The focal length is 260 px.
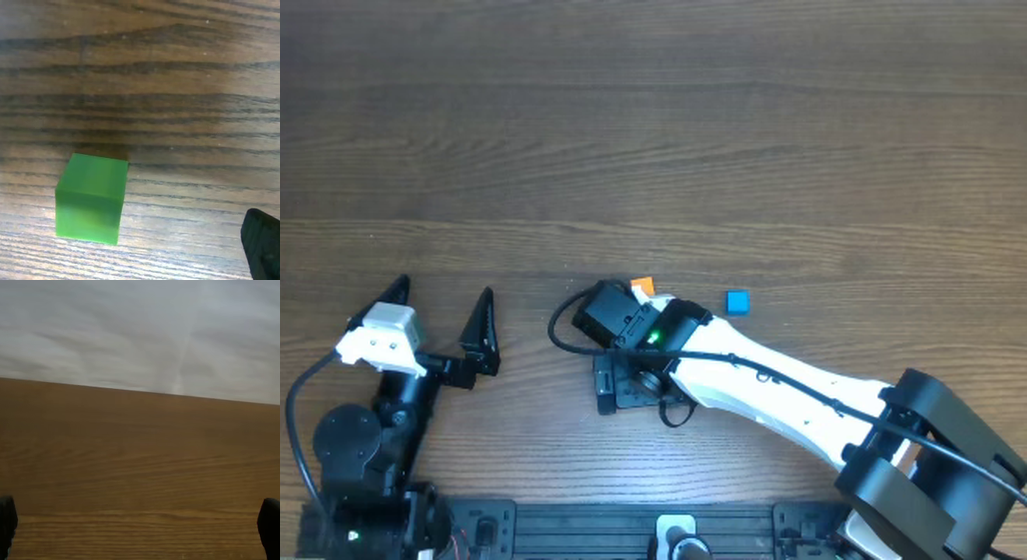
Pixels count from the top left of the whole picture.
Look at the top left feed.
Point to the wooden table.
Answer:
(244, 92)

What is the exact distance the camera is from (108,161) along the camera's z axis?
112 millimetres

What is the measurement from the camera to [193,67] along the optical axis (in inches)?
3.82

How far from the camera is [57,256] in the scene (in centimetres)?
14.5

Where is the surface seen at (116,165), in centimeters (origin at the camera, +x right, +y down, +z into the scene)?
(-1.1, 1.1, 11.0)

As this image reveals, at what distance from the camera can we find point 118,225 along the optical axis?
0.314 ft

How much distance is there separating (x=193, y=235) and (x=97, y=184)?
6.7cm

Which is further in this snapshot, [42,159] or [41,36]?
[42,159]

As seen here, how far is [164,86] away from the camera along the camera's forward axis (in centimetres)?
10.0

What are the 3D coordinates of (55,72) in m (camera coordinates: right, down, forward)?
(-0.033, -0.027, 0.098)

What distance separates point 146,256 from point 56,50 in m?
0.117

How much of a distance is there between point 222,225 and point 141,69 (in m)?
0.088

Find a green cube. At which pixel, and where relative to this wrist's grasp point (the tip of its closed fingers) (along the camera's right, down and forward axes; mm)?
(92,197), offset (-9, -10, -7)

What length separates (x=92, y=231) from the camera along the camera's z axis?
0.096 m

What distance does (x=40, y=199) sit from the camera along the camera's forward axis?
4.98 inches

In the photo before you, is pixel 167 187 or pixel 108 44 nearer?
pixel 108 44

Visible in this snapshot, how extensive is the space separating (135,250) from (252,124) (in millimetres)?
90

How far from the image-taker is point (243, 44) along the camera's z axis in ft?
0.306
